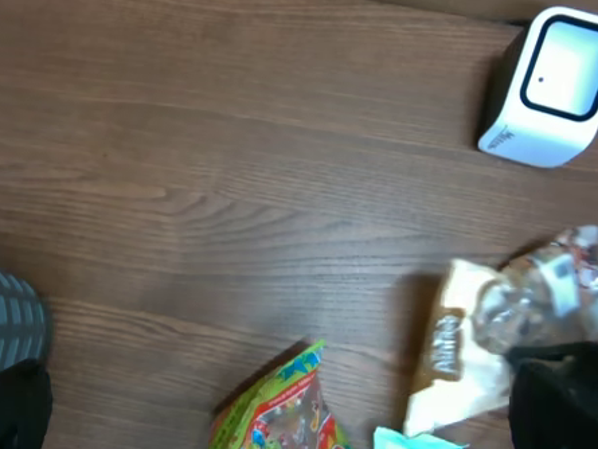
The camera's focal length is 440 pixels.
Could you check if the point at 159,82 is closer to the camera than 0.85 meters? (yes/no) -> Yes.
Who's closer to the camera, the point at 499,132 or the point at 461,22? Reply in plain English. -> Pretty sure it's the point at 499,132.
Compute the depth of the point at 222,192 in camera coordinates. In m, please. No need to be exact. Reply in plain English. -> Roughly 0.44 meters from the viewpoint.
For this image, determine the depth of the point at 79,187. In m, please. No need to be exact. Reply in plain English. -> About 0.43 meters from the camera.
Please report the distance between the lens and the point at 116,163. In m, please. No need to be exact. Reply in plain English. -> 0.44 meters, roughly.
